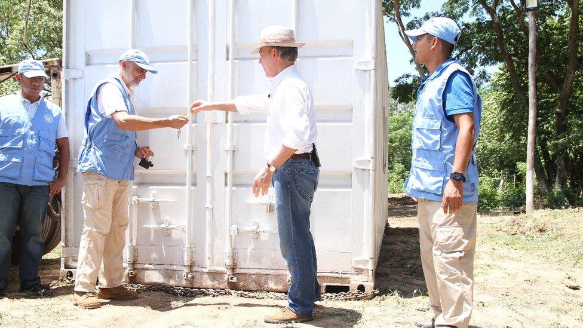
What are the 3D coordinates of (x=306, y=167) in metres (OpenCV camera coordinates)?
(0.11, 0.02, 3.67)

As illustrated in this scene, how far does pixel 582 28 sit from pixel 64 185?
1682 centimetres

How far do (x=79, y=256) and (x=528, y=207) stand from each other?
37.2 ft

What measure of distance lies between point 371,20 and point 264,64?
45.8 inches

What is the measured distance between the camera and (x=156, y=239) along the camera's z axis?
4.80 metres

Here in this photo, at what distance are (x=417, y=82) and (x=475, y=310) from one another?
15.0m

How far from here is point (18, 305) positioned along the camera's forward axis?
14.2 ft

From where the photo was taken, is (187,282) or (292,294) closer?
(292,294)

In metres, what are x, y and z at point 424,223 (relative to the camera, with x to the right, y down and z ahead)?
(0.89, 0.40, 3.54)

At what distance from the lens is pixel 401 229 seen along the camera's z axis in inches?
405

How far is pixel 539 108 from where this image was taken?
16500mm

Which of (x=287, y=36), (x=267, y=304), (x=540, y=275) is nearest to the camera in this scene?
(x=287, y=36)

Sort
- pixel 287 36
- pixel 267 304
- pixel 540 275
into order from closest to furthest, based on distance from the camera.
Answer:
pixel 287 36
pixel 267 304
pixel 540 275

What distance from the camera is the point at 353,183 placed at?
14.6 feet

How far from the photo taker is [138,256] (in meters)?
4.84

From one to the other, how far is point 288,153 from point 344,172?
115cm

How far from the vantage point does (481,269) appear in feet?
20.2

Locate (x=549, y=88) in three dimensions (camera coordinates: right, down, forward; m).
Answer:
(8.56, -2.49, 17.48)

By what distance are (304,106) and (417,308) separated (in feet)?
6.32

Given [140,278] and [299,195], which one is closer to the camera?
[299,195]

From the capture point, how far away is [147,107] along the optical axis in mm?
4738

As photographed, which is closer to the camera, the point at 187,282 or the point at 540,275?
the point at 187,282

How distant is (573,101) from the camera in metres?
16.4
